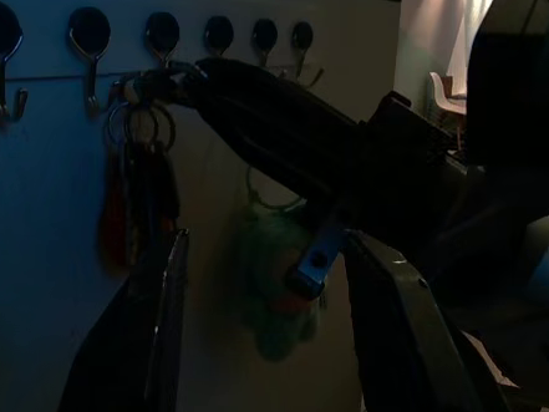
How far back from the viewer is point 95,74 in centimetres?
21.4

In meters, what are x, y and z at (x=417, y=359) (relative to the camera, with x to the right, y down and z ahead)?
(0.020, 0.022, 0.074)

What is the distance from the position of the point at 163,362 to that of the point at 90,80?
6.86 inches

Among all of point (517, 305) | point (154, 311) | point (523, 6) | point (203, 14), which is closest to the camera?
point (154, 311)

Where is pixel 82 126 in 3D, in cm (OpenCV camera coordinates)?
(-8.7, -3.6, 21.5)

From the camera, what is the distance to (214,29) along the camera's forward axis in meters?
0.272

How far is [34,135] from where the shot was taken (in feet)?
0.643

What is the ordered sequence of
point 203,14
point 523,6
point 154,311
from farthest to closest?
1. point 203,14
2. point 523,6
3. point 154,311

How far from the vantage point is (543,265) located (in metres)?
0.188

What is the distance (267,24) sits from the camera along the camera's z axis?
0.311 meters

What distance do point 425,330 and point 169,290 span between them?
4.2 cm

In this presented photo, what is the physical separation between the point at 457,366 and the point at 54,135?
185 mm

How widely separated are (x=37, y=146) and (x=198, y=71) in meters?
0.075

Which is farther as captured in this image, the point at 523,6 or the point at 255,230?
the point at 255,230

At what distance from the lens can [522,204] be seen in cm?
14.8

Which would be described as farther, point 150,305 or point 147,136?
point 147,136

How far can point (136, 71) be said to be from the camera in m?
0.234

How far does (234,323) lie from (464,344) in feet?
0.923

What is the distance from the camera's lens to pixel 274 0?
1.044 ft

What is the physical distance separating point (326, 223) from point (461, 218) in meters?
0.045

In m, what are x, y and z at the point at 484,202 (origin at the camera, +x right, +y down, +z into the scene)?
(0.065, -0.001, 0.161)

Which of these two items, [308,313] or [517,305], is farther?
[308,313]

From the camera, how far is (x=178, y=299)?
0.305ft
